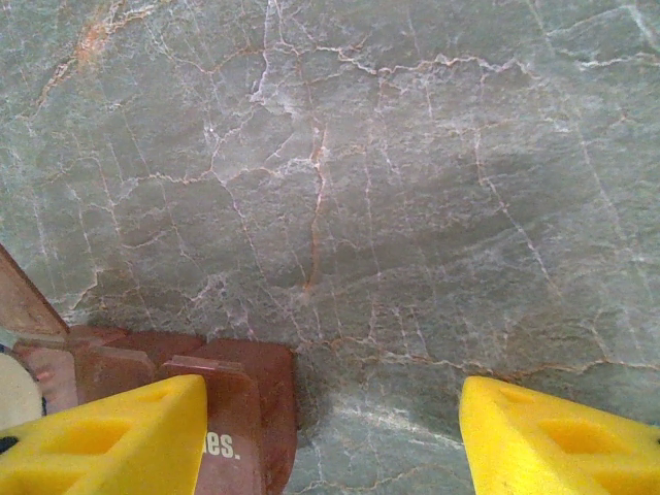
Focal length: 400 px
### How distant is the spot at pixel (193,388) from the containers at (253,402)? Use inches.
roughly 0.6 in

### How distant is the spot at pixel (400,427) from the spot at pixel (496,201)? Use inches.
roughly 2.4 in

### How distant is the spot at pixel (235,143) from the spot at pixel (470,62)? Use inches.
roughly 2.5 in

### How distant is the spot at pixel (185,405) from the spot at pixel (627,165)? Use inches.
roughly 4.0 in

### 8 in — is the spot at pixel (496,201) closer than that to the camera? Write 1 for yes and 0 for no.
1

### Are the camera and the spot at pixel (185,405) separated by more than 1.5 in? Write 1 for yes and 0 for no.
1

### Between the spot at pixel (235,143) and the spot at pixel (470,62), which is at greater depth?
the spot at pixel (235,143)

